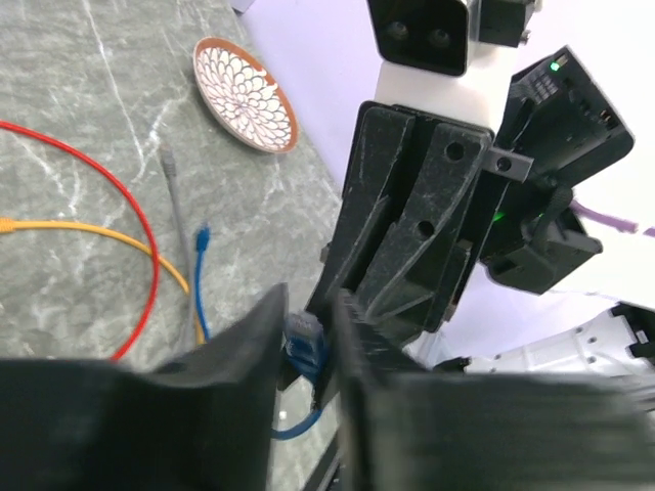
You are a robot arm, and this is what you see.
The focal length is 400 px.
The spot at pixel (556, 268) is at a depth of 277 mm.
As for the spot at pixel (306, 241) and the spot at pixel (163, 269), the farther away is the spot at pixel (306, 241).
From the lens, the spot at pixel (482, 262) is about 277 mm away.
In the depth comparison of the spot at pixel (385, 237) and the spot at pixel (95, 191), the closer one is the spot at pixel (385, 237).
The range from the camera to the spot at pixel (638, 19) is 567 mm.
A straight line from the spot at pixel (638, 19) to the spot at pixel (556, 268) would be 529 mm long.
